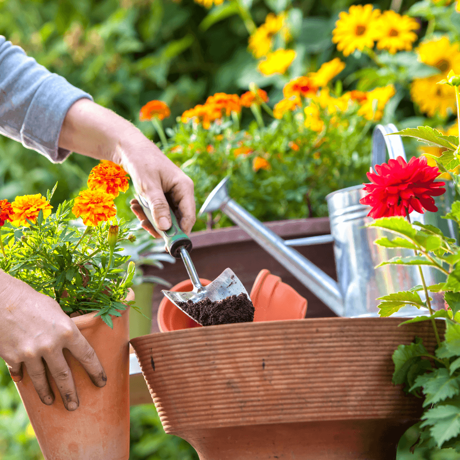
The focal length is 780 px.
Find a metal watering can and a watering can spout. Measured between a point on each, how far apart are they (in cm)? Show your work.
Metal watering can: pixel (346, 243), depth ~ 127.7 cm
Watering can spout: pixel (277, 248), depth ~ 128.8 cm
Gap in the image plane ~ 11.2 cm
Depth gap = 128.8 - 127.7 = 1.1 cm
Total distance = sqrt(gap in the image plane**2 + depth gap**2) = sqrt(11.2**2 + 1.1**2) = 11.3 cm
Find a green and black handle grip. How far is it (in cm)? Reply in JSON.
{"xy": [169, 234], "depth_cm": 111.4}
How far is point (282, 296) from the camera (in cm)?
107.8
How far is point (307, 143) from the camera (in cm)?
171.0
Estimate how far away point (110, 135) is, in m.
1.18
